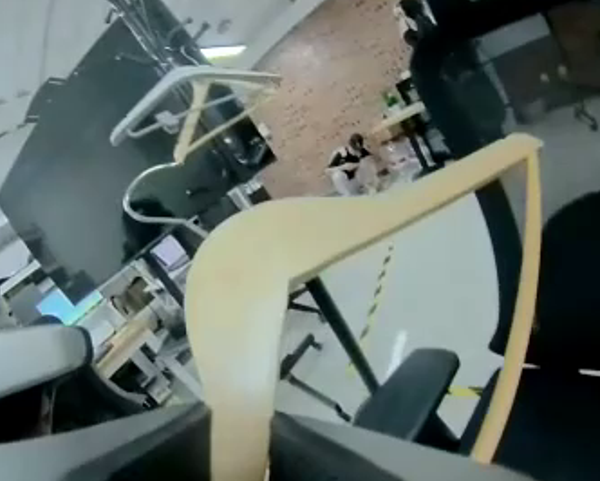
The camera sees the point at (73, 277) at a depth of 98.7 cm.
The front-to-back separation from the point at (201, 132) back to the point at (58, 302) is 57.8 cm.
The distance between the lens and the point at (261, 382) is 10.1 cm.
